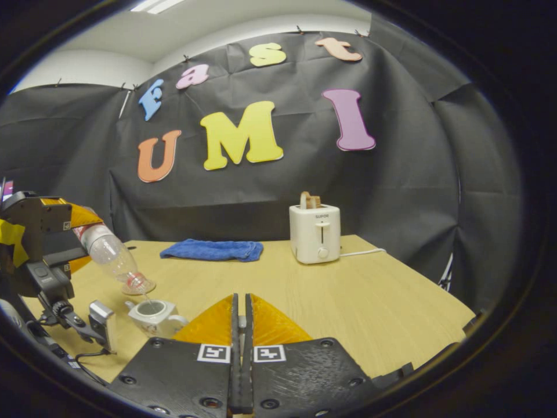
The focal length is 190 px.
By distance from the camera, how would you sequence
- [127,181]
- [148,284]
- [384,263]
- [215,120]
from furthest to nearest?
[127,181] > [215,120] > [384,263] > [148,284]

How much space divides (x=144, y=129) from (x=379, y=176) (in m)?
1.334

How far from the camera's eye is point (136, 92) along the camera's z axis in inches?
35.11

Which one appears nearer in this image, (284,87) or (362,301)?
(362,301)

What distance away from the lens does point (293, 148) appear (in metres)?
0.676

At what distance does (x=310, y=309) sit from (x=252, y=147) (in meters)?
0.675

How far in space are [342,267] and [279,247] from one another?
27.1cm

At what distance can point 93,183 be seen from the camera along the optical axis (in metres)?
0.741

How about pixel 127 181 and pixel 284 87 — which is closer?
pixel 284 87

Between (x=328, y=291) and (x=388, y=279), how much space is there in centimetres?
14.9

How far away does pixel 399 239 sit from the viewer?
0.606 meters

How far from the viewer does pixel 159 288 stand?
1.063 ft

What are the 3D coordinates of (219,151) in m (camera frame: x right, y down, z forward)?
(-0.256, -0.293, 0.758)

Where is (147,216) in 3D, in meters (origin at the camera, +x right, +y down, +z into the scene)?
(-0.699, 0.044, 0.812)

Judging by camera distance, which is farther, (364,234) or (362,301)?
(364,234)

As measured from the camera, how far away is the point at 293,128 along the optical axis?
66.8 centimetres

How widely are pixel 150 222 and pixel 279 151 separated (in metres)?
0.775

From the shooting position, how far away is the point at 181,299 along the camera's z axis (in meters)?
0.291

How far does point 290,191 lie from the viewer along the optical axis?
0.694 m

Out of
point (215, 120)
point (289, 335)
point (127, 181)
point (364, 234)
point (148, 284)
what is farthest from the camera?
point (127, 181)

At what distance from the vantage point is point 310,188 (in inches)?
26.69

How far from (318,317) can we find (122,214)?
1216 mm

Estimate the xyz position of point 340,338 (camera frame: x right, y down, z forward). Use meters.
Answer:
(0.097, 0.195, 0.182)
